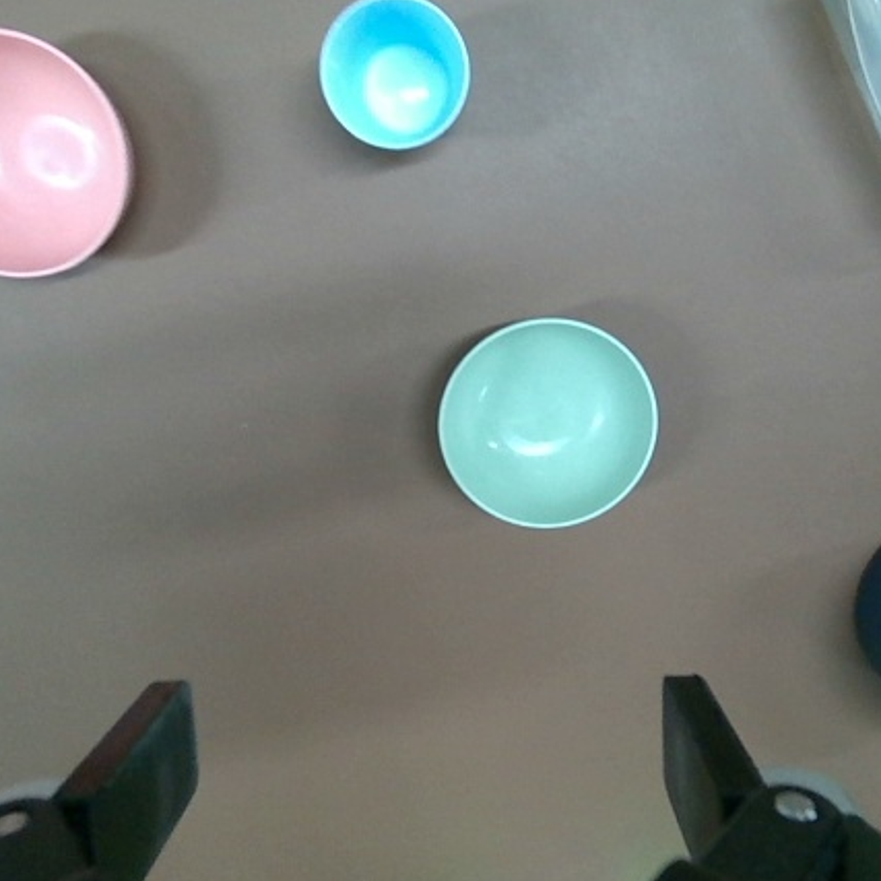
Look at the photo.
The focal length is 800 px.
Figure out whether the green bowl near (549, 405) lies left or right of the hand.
right
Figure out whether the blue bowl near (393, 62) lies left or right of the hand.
left
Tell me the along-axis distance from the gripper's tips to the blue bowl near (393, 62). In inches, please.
13.9 inches
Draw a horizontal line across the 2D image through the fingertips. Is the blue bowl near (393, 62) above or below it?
above
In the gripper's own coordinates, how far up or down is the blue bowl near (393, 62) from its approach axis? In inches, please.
8.9 inches up
